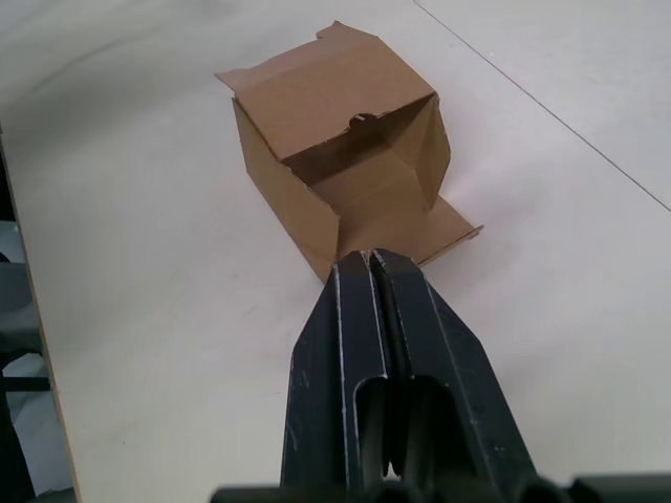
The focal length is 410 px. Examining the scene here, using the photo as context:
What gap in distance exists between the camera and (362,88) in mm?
233

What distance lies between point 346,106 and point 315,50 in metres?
0.061

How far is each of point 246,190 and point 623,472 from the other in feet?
0.872

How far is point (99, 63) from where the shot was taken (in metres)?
0.374

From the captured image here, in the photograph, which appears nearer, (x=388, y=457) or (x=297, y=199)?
(x=388, y=457)

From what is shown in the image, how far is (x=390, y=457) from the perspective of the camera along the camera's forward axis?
2.62 inches

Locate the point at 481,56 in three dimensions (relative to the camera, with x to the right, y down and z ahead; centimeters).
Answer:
(13.6, -16.6, 35.1)

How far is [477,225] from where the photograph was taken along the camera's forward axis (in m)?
0.257

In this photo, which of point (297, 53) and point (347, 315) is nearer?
point (347, 315)

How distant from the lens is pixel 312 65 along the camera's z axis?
0.245m

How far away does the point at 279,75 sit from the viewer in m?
0.242

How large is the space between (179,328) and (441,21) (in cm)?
35.4

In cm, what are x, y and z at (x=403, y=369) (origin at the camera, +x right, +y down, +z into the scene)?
(1.2, 1.8, 6.1)

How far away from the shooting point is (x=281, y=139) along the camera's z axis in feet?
0.704

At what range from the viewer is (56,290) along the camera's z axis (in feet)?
0.839

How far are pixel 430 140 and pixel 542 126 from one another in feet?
0.398

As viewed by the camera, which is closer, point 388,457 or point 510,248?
point 388,457

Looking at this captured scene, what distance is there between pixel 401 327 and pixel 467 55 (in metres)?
0.358

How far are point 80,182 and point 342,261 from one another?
0.290 meters

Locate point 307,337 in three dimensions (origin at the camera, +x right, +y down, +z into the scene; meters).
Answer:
(-0.003, 0.015, 0.067)

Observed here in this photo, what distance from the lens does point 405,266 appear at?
0.263 ft
